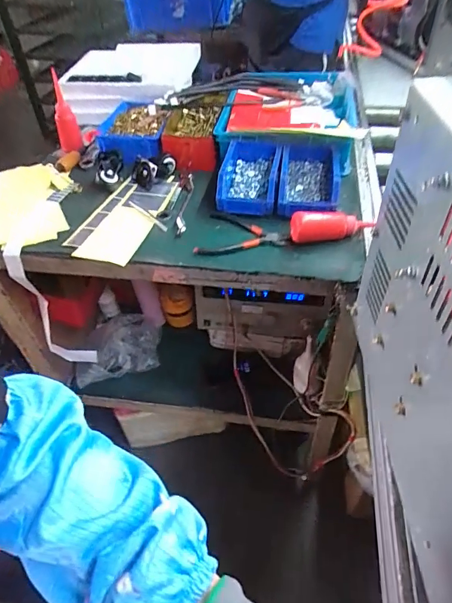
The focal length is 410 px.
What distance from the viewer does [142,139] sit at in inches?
33.32

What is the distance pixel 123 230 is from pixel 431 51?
1.01 meters

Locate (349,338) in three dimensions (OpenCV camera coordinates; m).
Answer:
(0.207, 0.063, 0.687)

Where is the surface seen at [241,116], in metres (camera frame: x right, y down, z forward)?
(0.032, -0.392, 0.868)

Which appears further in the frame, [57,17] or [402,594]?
[57,17]

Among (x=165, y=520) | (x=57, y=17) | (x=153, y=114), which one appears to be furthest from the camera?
(x=57, y=17)

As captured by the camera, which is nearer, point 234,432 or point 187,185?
point 187,185

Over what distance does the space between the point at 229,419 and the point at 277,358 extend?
21.8 cm

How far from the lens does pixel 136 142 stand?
0.85 metres

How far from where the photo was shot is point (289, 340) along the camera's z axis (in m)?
1.05

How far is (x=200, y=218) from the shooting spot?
2.442 ft

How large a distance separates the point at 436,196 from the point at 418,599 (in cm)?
34.7

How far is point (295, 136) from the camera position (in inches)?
29.31

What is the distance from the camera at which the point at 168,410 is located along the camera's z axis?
1.00 meters

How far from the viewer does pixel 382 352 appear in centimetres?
46.3

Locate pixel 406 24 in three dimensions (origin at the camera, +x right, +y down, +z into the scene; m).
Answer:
(0.562, -0.864, 1.277)

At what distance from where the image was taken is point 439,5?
3.602 feet

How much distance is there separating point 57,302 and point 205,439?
66.4 cm

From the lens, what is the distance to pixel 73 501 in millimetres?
284

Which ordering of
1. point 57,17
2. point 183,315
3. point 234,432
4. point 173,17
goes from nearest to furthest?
point 183,315
point 234,432
point 173,17
point 57,17

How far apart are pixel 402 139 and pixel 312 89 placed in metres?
0.67

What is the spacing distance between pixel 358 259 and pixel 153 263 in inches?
12.72
